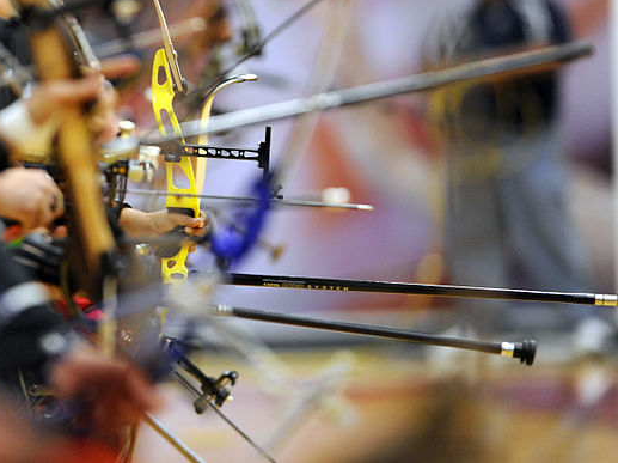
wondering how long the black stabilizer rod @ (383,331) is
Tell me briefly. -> Estimated 66 centimeters.
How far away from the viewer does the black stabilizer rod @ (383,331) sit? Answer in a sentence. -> The black stabilizer rod @ (383,331) sits about 303 centimeters away.
